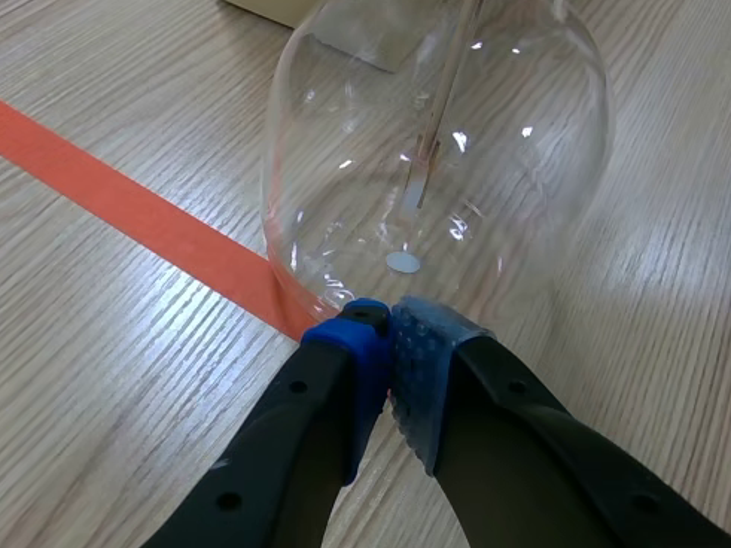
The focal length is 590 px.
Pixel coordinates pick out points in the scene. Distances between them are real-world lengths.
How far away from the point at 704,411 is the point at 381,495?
10.9 cm

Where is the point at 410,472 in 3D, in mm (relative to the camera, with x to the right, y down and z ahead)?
(13, 57, 167)

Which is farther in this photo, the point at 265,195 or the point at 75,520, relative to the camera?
the point at 265,195

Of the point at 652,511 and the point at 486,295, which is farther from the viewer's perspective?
the point at 486,295

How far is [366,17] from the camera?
0.654ft

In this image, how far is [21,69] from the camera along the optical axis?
24.1 cm

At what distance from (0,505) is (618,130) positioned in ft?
0.88

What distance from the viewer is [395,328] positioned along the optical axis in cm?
12.0

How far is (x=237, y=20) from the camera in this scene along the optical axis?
0.27 metres

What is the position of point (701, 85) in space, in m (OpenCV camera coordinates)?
(0.160, -0.090, 0.287)

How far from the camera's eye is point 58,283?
0.614 feet

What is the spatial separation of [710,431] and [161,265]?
18.6 cm

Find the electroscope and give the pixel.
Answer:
(436, 139)

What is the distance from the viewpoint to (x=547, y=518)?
0.08m

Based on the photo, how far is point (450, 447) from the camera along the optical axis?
0.10 metres

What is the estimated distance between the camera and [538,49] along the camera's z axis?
287 millimetres

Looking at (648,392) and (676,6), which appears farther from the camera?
(676,6)

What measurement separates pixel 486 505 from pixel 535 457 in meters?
0.02
